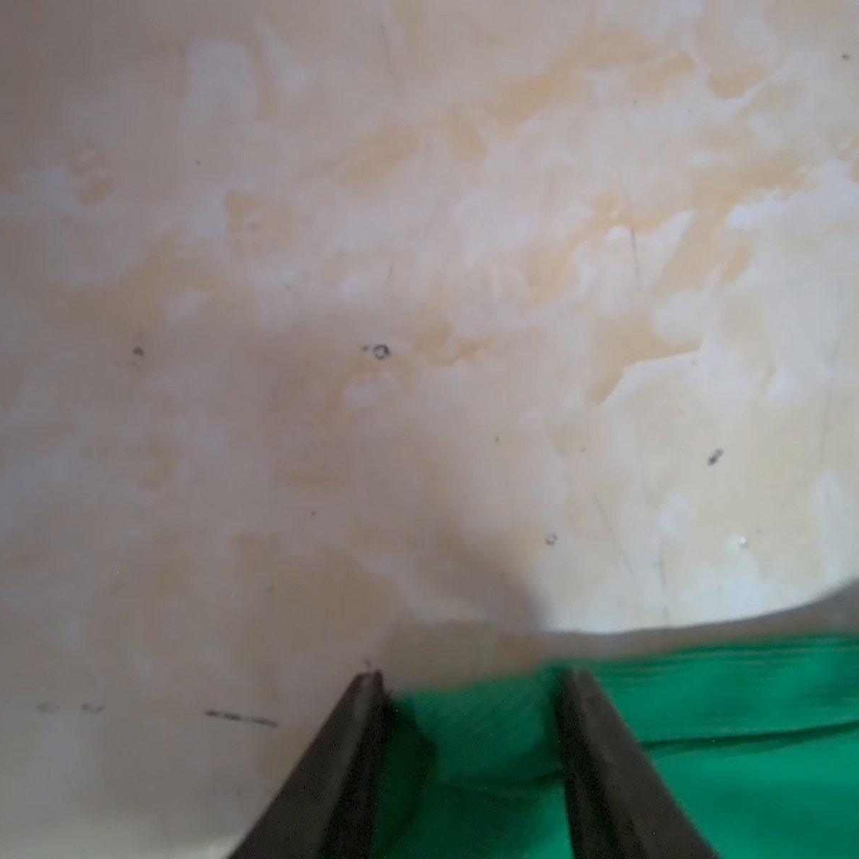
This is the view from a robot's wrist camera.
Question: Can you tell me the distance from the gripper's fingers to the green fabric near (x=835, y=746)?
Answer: Distance is 3.3 inches.

